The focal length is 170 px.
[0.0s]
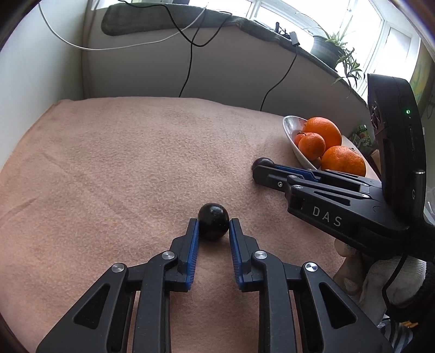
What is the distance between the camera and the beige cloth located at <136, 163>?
Approximately 149 millimeters

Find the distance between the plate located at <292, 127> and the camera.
Approximately 253 millimeters

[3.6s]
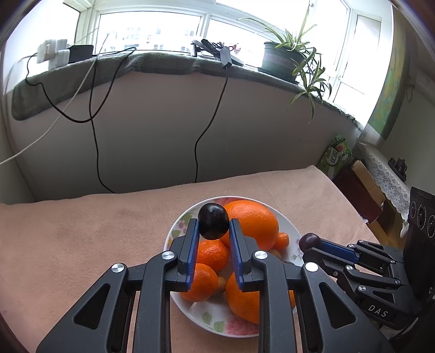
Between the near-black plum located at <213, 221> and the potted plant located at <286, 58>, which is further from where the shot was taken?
The potted plant

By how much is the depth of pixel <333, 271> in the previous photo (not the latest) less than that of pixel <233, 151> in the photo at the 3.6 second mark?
340 millimeters

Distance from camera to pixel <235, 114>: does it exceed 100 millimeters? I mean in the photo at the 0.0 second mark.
Yes

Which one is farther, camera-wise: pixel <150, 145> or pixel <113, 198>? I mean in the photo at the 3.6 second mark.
Pixel <150, 145>

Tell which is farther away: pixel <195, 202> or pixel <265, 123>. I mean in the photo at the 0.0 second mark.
Pixel <265, 123>

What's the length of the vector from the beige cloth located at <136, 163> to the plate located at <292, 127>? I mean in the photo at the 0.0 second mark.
Approximately 245 millimeters

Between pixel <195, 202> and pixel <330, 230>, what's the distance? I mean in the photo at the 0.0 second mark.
Approximately 105 millimeters

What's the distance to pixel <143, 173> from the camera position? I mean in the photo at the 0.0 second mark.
Approximately 143 millimeters

